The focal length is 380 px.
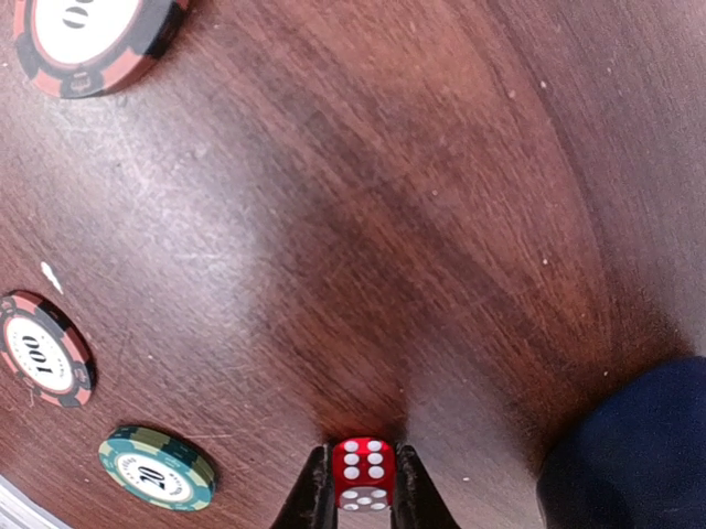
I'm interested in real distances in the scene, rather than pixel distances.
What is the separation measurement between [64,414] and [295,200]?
4.37 inches

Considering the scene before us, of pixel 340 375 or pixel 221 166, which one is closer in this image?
pixel 221 166

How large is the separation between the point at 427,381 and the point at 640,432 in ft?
0.199

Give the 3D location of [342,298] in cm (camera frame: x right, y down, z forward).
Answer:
(-0.3, 0.7, 7.5)

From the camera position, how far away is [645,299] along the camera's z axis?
79mm

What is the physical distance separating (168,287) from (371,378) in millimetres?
50

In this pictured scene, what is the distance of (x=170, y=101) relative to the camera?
0.189ft

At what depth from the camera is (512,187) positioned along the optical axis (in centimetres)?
6.7

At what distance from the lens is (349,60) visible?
5.7cm

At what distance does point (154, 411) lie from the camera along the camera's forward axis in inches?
3.51

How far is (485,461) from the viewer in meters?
0.101

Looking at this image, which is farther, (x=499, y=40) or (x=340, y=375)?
(x=340, y=375)

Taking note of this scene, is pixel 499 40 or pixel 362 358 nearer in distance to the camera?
pixel 499 40

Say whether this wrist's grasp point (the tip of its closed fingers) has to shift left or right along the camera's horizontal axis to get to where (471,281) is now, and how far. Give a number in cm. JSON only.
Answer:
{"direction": "right", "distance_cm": 2.2}

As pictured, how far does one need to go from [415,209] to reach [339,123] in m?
0.021

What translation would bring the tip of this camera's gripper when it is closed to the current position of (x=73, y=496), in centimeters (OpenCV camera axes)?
(-13.8, 5.8, 2.6)

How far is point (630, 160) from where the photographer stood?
6.4 centimetres

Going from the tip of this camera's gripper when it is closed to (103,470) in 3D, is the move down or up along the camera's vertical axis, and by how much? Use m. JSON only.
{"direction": "down", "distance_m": 0.025}

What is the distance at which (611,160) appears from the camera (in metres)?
0.064

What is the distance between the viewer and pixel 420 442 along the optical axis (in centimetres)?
9.5

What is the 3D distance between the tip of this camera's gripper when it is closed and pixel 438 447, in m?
0.022

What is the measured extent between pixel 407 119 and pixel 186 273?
53mm

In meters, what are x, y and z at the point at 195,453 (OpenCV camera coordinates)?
(-0.049, 0.058, 0.096)

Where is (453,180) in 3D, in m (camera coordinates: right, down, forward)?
(0.017, -0.015, 0.066)
